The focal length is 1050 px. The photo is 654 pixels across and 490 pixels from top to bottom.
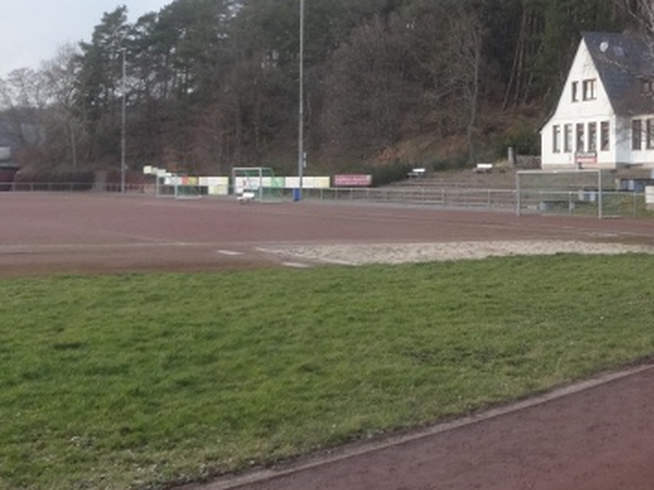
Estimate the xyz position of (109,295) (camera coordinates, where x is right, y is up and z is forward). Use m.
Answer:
(-2.80, -0.64, 14.26)

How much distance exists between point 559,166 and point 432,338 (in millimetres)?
49615

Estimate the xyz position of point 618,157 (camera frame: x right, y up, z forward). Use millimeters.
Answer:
(15779, 4724, 55285)

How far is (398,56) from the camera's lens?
7866 cm

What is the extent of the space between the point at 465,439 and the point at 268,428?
1.38m

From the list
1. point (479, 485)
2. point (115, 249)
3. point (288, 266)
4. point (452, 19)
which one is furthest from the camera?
point (452, 19)

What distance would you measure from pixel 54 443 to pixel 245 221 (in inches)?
1210

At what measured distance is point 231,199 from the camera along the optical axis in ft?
218

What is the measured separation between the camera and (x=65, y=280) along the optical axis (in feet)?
53.6

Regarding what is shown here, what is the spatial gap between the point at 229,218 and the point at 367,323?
2987 cm

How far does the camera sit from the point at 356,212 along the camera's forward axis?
4538 cm

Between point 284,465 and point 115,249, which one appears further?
point 115,249

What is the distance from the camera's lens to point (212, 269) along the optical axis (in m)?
18.4

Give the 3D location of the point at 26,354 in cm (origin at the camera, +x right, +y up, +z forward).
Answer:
(-263, -96, 981)

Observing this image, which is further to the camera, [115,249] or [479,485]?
[115,249]

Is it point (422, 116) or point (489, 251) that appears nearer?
point (489, 251)

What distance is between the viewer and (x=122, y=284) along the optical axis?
617 inches

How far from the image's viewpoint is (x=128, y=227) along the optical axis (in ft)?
114

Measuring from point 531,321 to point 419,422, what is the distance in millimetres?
4423

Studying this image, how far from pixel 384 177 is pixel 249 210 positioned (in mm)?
17629

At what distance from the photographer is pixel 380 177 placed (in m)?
64.7

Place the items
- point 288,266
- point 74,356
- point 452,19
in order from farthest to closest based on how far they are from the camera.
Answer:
point 452,19, point 288,266, point 74,356

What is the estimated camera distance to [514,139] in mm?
66869
